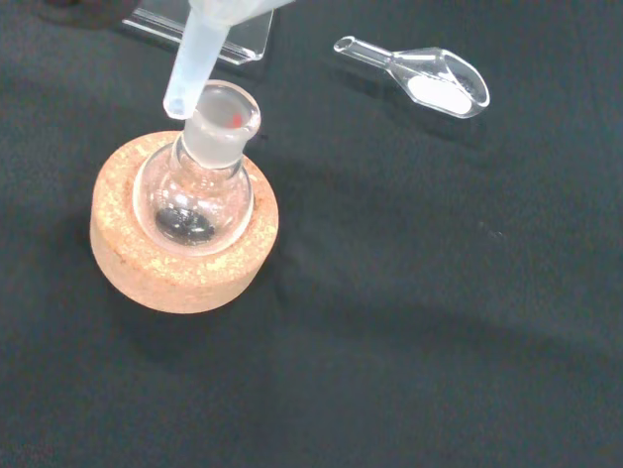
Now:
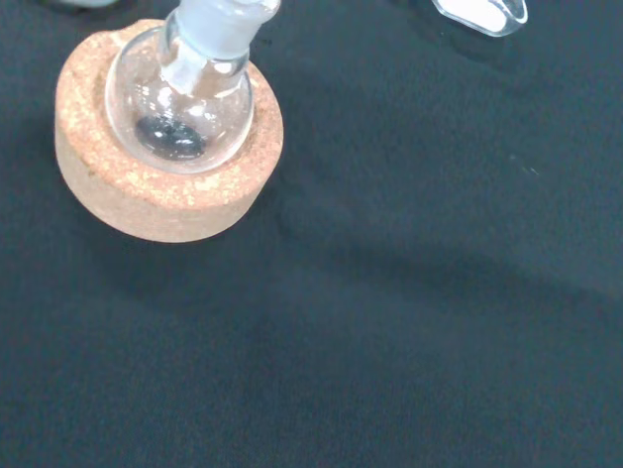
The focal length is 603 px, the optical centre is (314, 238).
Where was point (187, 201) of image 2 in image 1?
[200, 280]
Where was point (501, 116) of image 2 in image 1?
[470, 187]
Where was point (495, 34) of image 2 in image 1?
[462, 116]
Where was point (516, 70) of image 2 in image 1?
[482, 146]
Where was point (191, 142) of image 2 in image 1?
[203, 230]
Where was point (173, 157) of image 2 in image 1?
[189, 243]
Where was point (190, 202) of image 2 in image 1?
[203, 281]
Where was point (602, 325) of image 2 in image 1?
[568, 370]
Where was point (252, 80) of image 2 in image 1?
[251, 176]
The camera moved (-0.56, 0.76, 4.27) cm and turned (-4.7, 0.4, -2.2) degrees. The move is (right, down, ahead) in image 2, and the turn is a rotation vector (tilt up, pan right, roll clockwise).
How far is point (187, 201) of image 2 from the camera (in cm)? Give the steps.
Match in image 1: (200, 280)
Lens distortion: small
Corrected for the turn = (200, 280) rotated by (4.7, -0.4, 2.2) degrees = (195, 226)
Disparity in y = 226 - 201 = 25 px
Pixels from centre = 226 - 238 = -12 px
Depth = (focal length * move down - pixels from centre * move ahead) / disparity = (603 * 0.76 - (-12) * 4.27) / 25 = (458.28 - (-51.24)) / 25 = 509.52 / 25 = 20.4 cm
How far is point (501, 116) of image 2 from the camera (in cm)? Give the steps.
Match in image 1: (470, 187)
Lens distortion: small
Corrected for the turn = (470, 187) rotated by (4.7, -0.4, 2.2) degrees = (470, 143)
Disparity in x = 470 - 501 = -31 px
Pixels from centre = 470 - 314 = 156 px
Depth = (focal length * move right - pixels from centre * move ahead) / disparity = (603 * (-0.56) - 156 * 4.27) / (-31) = (-337.68 - 666.12) / (-31) = -1003.8 / (-31) = 32.4 cm
